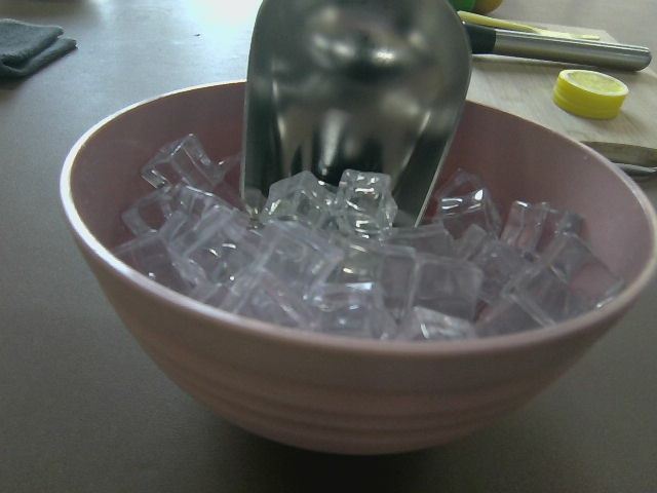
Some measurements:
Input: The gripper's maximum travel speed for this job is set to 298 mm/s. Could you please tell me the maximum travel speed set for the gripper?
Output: 298 mm/s
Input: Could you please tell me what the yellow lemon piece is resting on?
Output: A light-coloured board
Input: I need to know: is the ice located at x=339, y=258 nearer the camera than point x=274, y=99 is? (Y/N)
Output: Y.
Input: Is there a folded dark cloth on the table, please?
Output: Yes, there is.
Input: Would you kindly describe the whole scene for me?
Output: A pink bowl filled with clear ice cubes sits on a grey tabletop, with a shiny metal scoop dipping into it. Behind it on the right, a light board holds a cut piece of lemon and some utensils. A folded dark cloth lies at the upper left.
